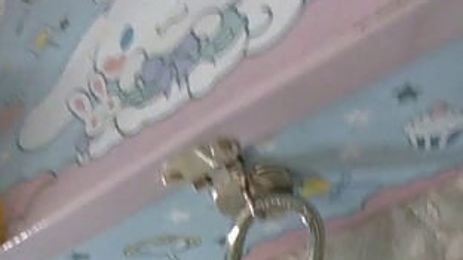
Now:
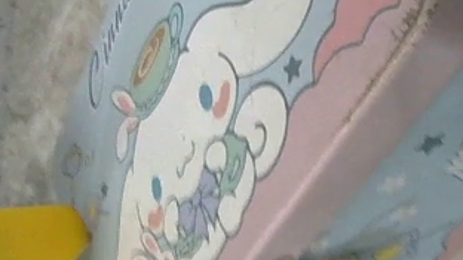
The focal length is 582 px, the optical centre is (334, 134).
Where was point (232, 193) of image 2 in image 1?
moved
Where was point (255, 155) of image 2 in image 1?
moved
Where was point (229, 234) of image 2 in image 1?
moved
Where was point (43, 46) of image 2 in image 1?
out of view
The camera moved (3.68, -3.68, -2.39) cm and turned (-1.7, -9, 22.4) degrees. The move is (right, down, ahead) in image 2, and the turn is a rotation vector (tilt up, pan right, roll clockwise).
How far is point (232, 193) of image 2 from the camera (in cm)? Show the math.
In image 1: it moved, so can't triangulate
Estimated depth ≈ 13.2 cm
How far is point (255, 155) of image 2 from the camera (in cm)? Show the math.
In image 1: it moved, so can't triangulate
Estimated depth ≈ 12.6 cm
